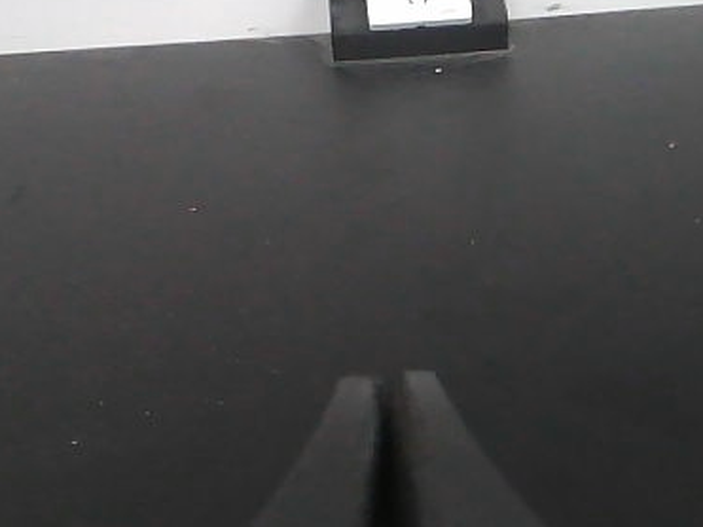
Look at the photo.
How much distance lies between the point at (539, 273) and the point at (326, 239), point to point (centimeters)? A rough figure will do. 11 centimeters.
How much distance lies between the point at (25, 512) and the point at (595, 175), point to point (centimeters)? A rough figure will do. 35 centimeters.
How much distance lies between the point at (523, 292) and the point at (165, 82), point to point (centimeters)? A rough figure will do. 41 centimeters.
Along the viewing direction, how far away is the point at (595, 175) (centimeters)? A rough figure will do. 54 centimeters.
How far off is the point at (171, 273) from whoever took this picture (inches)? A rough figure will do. 19 inches.
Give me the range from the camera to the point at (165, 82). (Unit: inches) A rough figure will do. 29 inches.
